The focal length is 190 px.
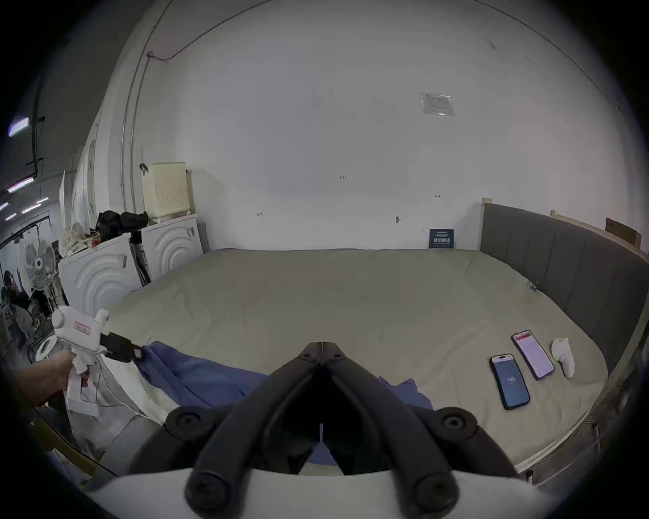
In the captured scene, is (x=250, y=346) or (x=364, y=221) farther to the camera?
(x=364, y=221)

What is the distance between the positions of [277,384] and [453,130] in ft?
4.81

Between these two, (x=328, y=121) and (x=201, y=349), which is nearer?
(x=201, y=349)

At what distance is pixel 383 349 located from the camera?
1.351ft

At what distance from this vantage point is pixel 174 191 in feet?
4.03

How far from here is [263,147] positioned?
3.876 ft

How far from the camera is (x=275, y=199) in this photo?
1298mm

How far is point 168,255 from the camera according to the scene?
3.647ft

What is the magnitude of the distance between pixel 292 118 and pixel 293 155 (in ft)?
0.91

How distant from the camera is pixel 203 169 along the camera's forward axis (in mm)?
1341

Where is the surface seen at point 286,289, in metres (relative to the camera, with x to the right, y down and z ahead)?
(-0.149, 0.116, 0.742)

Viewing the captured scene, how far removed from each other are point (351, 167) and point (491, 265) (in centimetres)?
98.3

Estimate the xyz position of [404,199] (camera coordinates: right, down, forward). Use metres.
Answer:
(0.505, -0.379, 1.109)

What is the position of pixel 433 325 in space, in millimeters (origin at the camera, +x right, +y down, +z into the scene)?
(299, 180, 455)

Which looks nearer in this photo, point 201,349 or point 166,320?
point 201,349

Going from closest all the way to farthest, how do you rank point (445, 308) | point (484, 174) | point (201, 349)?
point (201, 349) < point (445, 308) < point (484, 174)

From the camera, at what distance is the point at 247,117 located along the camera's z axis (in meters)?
1.12

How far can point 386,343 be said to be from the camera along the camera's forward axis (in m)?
0.43

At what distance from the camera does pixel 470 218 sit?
1.03 meters

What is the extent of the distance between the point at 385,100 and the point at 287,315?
1.33 m

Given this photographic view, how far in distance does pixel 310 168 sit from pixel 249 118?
0.66 metres

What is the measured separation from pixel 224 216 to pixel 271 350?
136.6 cm

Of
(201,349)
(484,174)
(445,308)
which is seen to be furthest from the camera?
(484,174)
